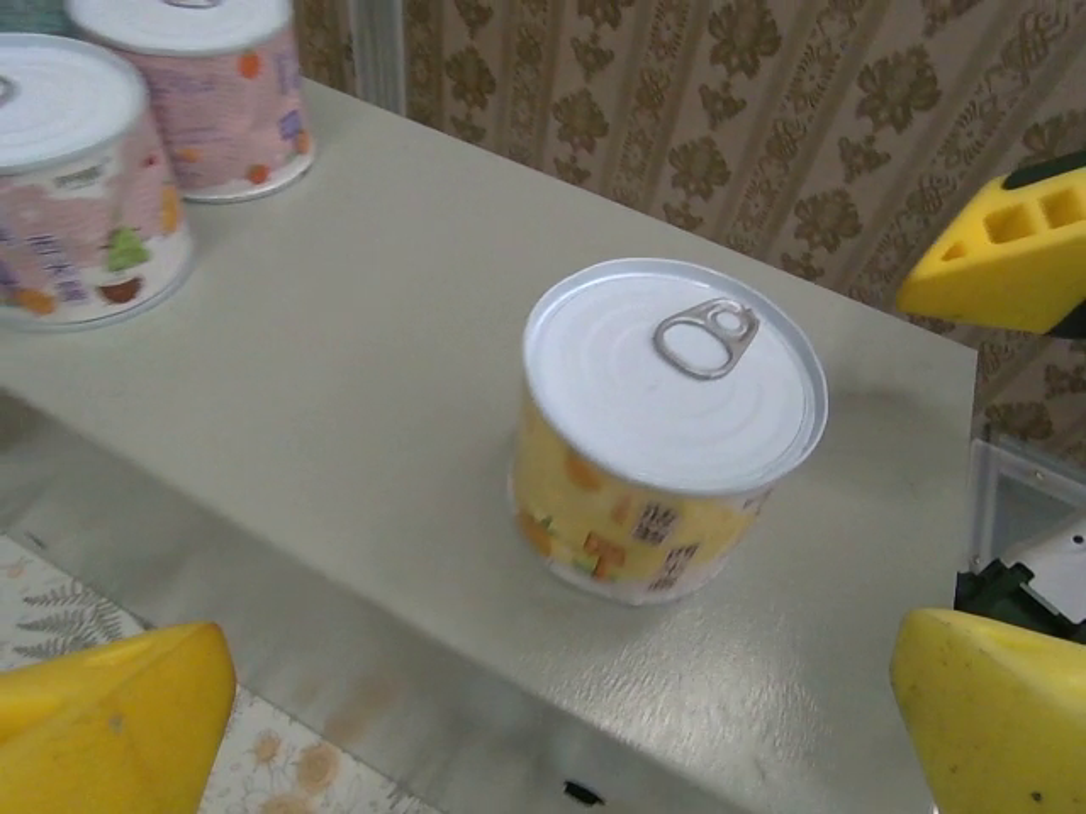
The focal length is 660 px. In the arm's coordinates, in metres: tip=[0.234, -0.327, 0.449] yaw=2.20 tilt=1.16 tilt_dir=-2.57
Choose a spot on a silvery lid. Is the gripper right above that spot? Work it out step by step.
Silvery lid: pixel (666, 368)
Where the gripper would land: (517, 778)
Gap right in the picture ≈ 0.029 m
Gap up in the picture ≈ 0.077 m
Picture right, in the arm's axes = (cos(yaw), sin(yaw)) = (cos(2.20), sin(2.20)) = (-0.589, 0.808)
Picture up, in the arm's axes = (-sin(yaw), cos(yaw)) = (-0.808, -0.589)
Move = gap right × picture right + gap up × picture up = 0.029 × (-0.589, 0.808) + 0.077 × (-0.808, -0.589) = (-0.079, -0.022) m
Target = tip + move = (0.234, -0.327) + (-0.079, -0.022) = (0.155, -0.349) m
Length of the move = √((-0.079)² + (-0.022)²) = 0.082 m
Lined up (within 0.02 m)? 0.082 ≥ 0.02, so no
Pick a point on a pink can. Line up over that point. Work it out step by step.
Pink can: pixel (216, 60)
Where the gripper would land: (517, 778)
Gap right in the picture ≈ -0.117 m
Gap up in the picture ≈ 0.208 m
Picture right, in the arm's axes = (cos(yaw), sin(yaw)) = (cos(2.20), sin(2.20)) = (-0.589, 0.808)
Picture up, in the arm's axes = (-sin(yaw), cos(yaw)) = (-0.808, -0.589)
Move = gap right × picture right + gap up × picture up = -0.117 × (-0.589, 0.808) + 0.208 × (-0.808, -0.589) = (-0.099, -0.217) m
Target = tip + move = (0.234, -0.327) + (-0.099, -0.217) = (0.135, -0.544) m
Length of the move = √((-0.099)² + (-0.217)²) = 0.239 m
Lined up before moving (within 0.02 m)? 0.239 ≥ 0.02, so no
